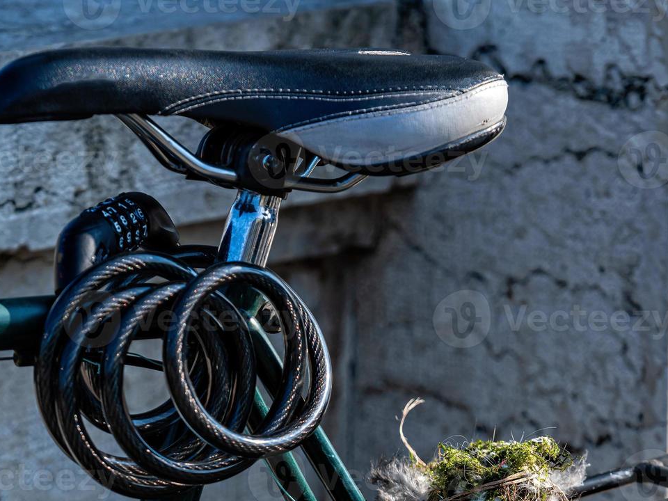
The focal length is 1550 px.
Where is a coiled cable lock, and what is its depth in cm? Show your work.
Location: (185, 364)
Edges: (59, 250), (280, 453)
Size in pixels = √((280 - 59)² + (453 - 250)²) = 300 px
Actual size ≈ 14.6 cm
Distance = focal length × actual size / size in pixels = 1550 × 14.6 / 300 = 75.4 cm
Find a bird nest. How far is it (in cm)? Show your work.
Location: (481, 490)
Edges: (378, 495), (583, 479)
Size in pixels = √((583 - 378)² + (495 - 479)²) = 206 px
Actual size ≈ 11.5 cm
Distance = focal length × actual size / size in pixels = 1550 × 11.5 / 206 = 86.5 cm
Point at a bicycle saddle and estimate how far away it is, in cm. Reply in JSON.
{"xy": [273, 96], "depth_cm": 77.9}
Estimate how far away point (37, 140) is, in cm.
119.0
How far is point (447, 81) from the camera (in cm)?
82.0
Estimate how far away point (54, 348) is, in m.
0.73
